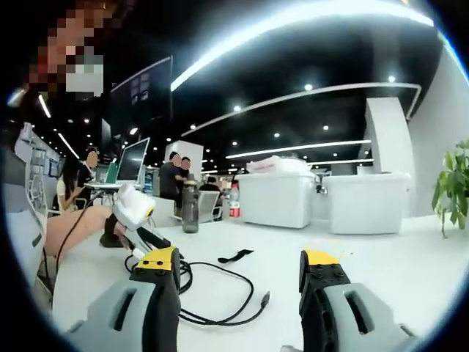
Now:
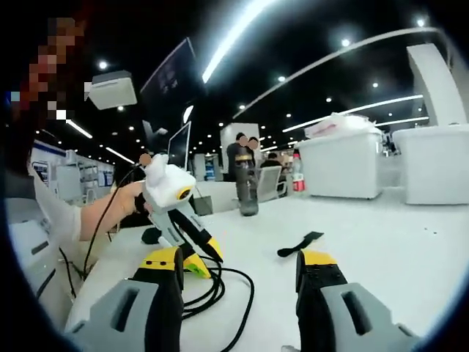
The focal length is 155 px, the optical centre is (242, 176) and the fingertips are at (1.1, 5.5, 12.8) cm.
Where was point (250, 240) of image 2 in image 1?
[194, 251]
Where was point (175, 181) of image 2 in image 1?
[143, 203]
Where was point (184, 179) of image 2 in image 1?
[148, 201]
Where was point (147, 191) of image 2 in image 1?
[121, 212]
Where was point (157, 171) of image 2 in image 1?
[131, 196]
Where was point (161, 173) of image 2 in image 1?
[133, 198]
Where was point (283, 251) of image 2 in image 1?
[222, 259]
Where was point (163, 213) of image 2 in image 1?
[134, 230]
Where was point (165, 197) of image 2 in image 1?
[138, 217]
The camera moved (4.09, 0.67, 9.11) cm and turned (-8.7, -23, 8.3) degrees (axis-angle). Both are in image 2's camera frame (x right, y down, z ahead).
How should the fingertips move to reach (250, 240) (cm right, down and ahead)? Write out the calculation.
Match in image 1: (194, 251)
Lens distortion: too large to triangulate
Depth by eye ≈ 34.8 cm
Right of the camera ≈ 2.0 cm
Down from the camera ≈ 15.2 cm
Offset = (right, down, depth) - fingertips = (2.0, 15.2, 34.8) - (1.1, 5.5, 12.8) = (0.9, 9.7, 22.0) cm
Would the fingertips close on that exact spot? no
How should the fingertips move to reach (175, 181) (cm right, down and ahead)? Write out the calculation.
Match in image 1: (143, 203)
Lens distortion: too large to triangulate
Depth by eye ≈ 21.7 cm
Right of the camera ≈ -10.1 cm
Down from the camera ≈ 0.8 cm
Offset = (right, down, depth) - fingertips = (-10.1, 0.8, 21.7) - (1.1, 5.5, 12.8) = (-11.2, -4.7, 8.9) cm
Would the fingertips close on that exact spot? no
